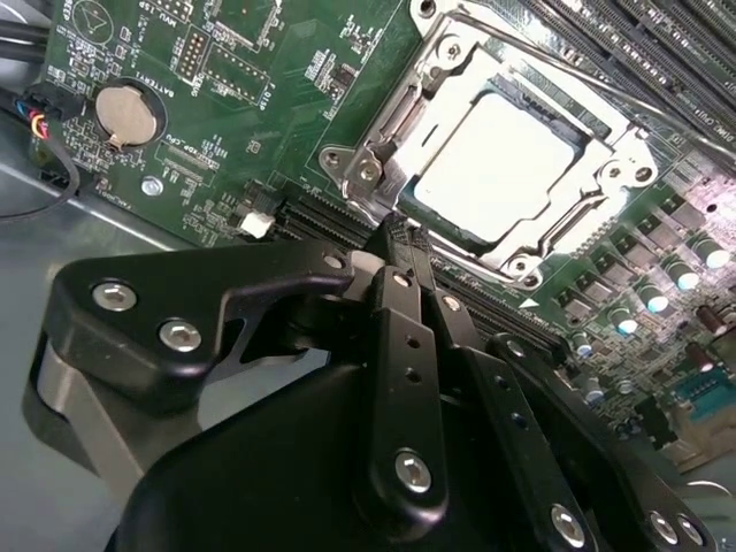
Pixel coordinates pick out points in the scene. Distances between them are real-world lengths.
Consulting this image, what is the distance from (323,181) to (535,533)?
0.433 feet

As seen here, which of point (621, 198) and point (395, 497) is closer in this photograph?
point (395, 497)

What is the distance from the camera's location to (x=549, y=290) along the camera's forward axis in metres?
0.189

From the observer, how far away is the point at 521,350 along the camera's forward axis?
4.63 inches

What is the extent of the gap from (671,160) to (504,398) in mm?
121

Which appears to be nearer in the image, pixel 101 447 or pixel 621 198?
pixel 101 447

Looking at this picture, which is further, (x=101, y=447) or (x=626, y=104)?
(x=626, y=104)

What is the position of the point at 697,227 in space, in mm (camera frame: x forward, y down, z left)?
(168, -17, -123)

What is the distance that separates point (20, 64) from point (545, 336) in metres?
0.232

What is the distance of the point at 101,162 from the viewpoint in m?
0.167

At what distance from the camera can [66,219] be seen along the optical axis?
16.3cm

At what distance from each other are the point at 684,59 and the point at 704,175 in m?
0.043

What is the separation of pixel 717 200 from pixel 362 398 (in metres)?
0.160

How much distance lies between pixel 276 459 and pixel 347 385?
0.87 inches

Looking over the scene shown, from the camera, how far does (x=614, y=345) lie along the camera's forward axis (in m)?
0.206

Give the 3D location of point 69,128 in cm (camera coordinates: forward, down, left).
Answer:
(16.0, -5.2, 10.5)

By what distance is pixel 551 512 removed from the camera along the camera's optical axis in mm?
65

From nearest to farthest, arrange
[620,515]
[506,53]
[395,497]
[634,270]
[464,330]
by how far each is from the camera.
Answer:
[395,497] → [620,515] → [464,330] → [506,53] → [634,270]

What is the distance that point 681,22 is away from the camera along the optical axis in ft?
0.427

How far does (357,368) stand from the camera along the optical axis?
0.088 meters

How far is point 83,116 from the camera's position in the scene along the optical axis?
6.20 inches

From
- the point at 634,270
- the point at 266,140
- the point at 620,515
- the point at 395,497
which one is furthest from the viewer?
the point at 634,270

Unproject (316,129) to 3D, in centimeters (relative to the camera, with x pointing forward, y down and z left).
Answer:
(15.6, -4.9, 1.7)
